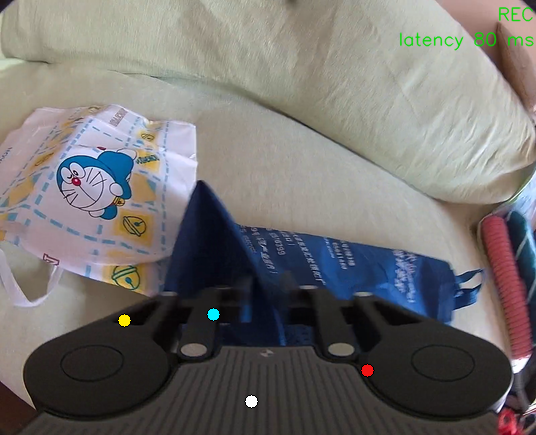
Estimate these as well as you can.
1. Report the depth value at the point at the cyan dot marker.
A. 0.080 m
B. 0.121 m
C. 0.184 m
A.
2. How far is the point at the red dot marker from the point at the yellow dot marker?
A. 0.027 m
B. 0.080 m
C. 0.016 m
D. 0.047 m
B.
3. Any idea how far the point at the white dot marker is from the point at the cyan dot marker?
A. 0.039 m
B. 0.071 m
A.
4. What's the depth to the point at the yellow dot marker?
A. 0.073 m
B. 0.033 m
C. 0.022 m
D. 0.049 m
A.
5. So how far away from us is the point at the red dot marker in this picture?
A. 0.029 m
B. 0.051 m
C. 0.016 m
B.
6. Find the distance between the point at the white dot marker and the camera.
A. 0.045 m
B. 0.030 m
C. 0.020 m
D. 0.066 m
A.
